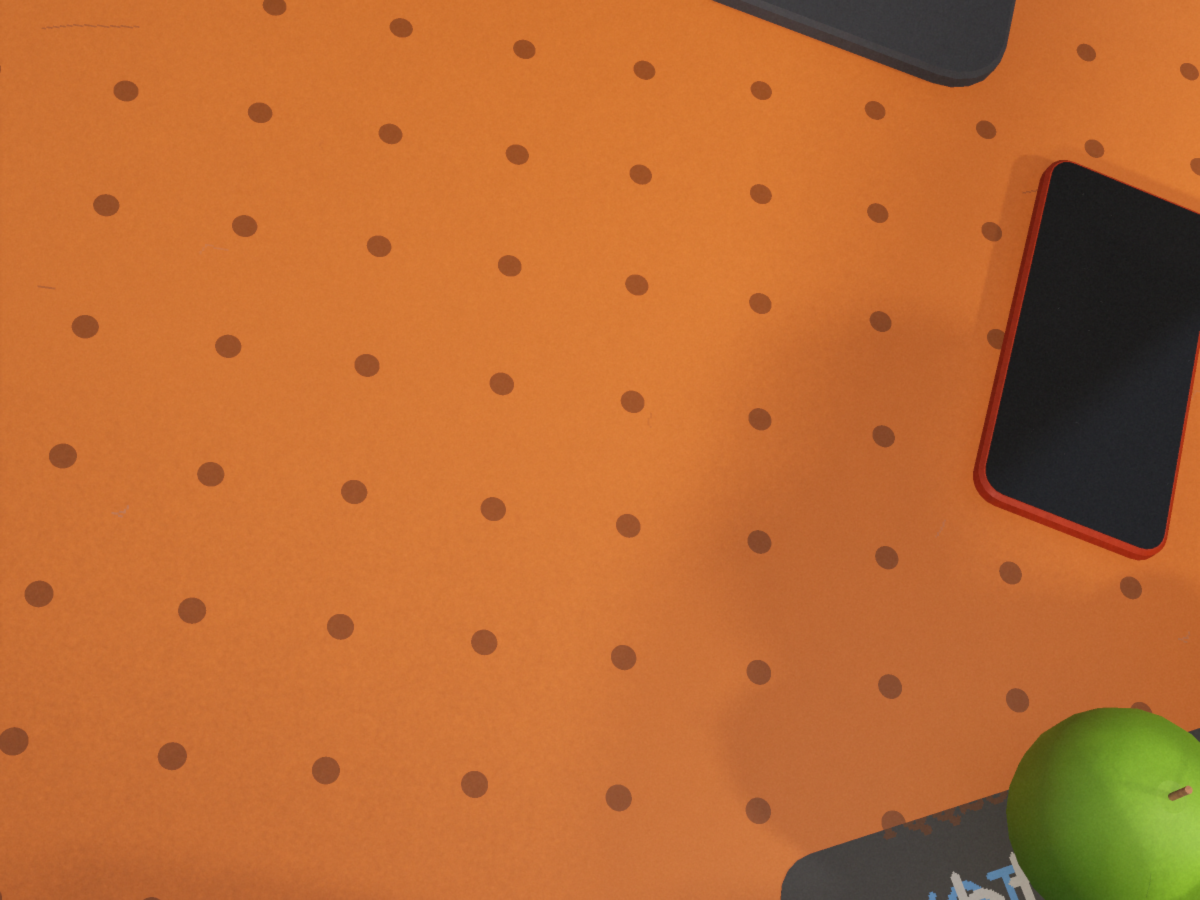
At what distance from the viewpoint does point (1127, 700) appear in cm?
64.8

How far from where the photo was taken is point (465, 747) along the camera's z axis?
0.586 meters

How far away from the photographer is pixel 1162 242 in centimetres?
72.2

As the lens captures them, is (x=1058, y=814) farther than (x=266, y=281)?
No

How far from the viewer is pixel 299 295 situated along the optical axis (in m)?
0.635

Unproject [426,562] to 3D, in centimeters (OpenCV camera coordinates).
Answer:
(-5.8, 3.8, 60.7)

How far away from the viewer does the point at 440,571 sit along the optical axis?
607 mm

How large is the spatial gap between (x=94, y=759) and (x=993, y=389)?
1.140 ft

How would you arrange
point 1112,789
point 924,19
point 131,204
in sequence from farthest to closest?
point 924,19, point 131,204, point 1112,789

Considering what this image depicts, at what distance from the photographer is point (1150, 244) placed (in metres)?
0.720

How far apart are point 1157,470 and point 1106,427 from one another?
2.5 centimetres

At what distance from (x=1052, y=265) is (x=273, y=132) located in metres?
0.300

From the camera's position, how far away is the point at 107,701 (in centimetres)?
56.5

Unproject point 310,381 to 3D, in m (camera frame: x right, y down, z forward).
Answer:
(-0.099, -0.023, 0.623)

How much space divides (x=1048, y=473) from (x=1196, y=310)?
10.4 centimetres

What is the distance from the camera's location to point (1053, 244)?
0.709 m

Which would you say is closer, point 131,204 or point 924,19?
point 131,204

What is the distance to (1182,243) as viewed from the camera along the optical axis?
724 mm

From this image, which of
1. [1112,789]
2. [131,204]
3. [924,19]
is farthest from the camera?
[924,19]

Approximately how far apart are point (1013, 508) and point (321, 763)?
266mm

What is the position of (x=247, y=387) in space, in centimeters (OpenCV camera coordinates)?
(-11.9, -2.1, 61.7)

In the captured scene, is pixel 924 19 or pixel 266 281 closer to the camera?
pixel 266 281

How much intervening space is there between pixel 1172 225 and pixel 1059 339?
3.13 inches
